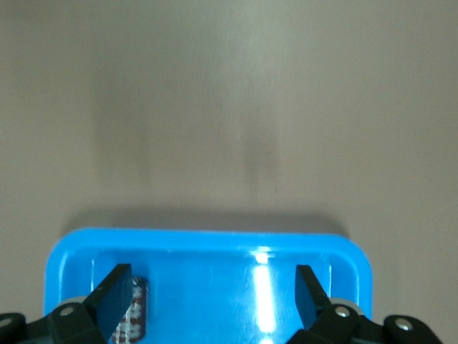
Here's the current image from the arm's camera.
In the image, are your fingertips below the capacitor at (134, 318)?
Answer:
no
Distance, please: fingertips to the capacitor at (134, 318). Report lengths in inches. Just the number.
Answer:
4.0
